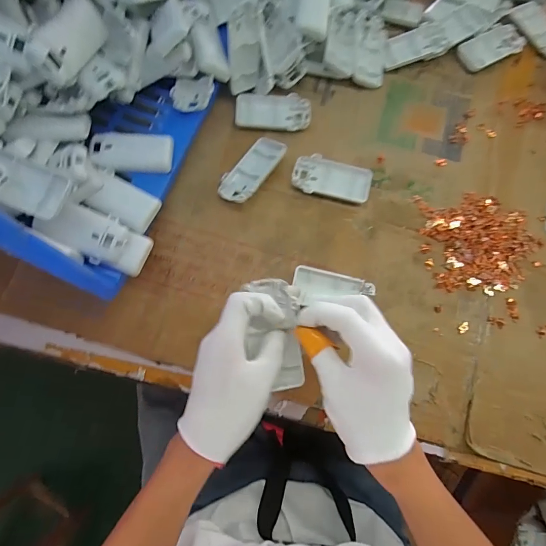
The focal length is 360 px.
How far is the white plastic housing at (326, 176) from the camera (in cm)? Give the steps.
Edge pixels: (292, 169), (371, 186)
Actual size ≈ 10.2 cm
Apparent size = √((371 − 292)² + (186 − 169)²) = 81 px
Depth = focal length × actual size / apparent size = 360 × 10.2 / 81 = 45.3 cm
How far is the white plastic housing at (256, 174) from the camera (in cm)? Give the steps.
Edge pixels: (280, 141), (224, 199)
Actual size ≈ 10.1 cm
Apparent size = √((280 − 224)² + (199 − 141)²) = 81 px
Depth = focal length × actual size / apparent size = 360 × 10.1 / 81 = 44.9 cm
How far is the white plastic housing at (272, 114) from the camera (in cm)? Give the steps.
Edge pixels: (235, 112), (311, 112)
Actual size ≈ 10.2 cm
Apparent size = 311 − 235 = 76 px
Depth = focal length × actual size / apparent size = 360 × 10.2 / 76 = 48.3 cm
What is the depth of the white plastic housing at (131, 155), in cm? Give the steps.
Edge pixels: (88, 150), (172, 155)
Actual size ≈ 9.8 cm
Apparent size = √((172 − 88)² + (155 − 150)²) = 84 px
Depth = focal length × actual size / apparent size = 360 × 9.8 / 84 = 42.0 cm
